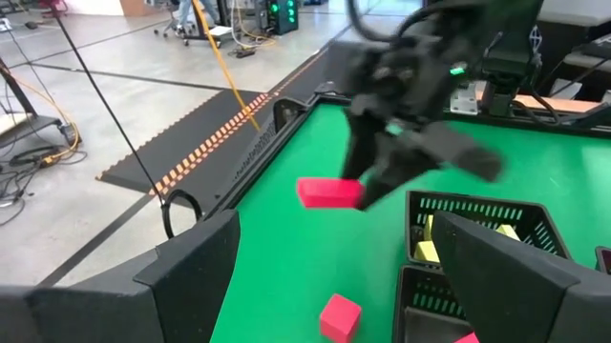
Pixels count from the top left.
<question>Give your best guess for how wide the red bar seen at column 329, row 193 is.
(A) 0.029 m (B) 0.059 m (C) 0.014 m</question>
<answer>A</answer>
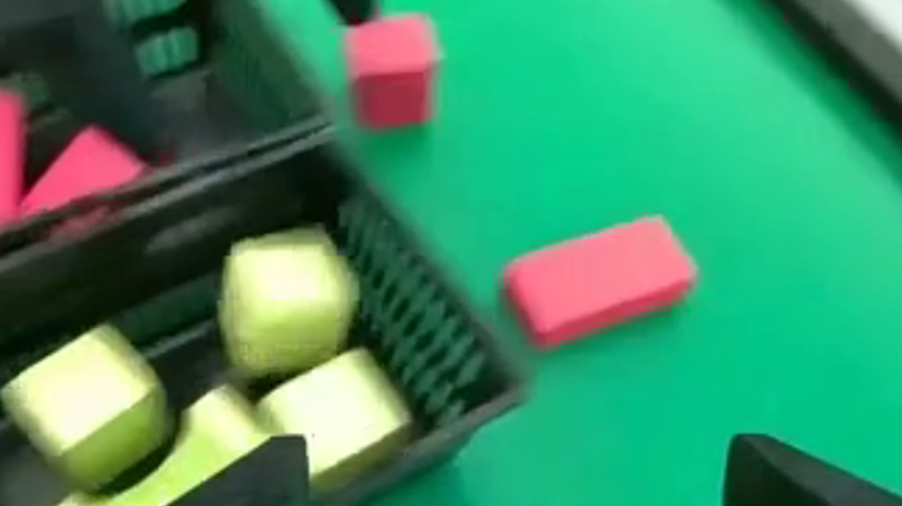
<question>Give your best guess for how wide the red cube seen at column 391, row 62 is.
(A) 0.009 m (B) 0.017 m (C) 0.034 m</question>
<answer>C</answer>
